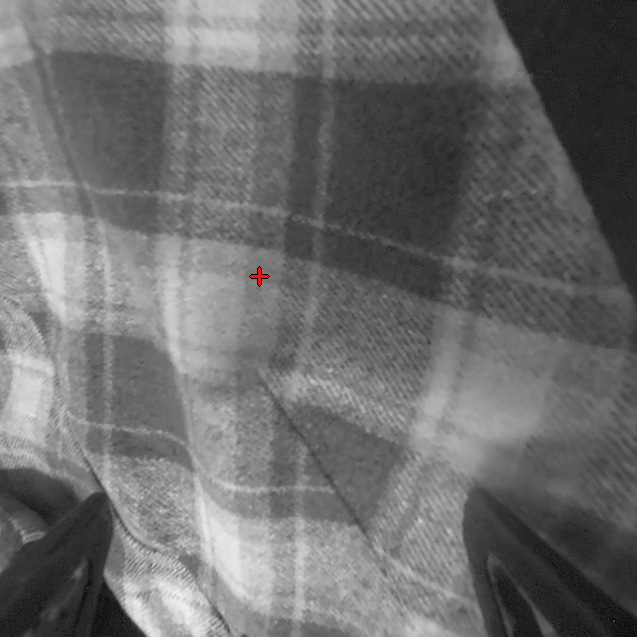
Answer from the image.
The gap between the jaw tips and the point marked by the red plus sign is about 6.1 cm.
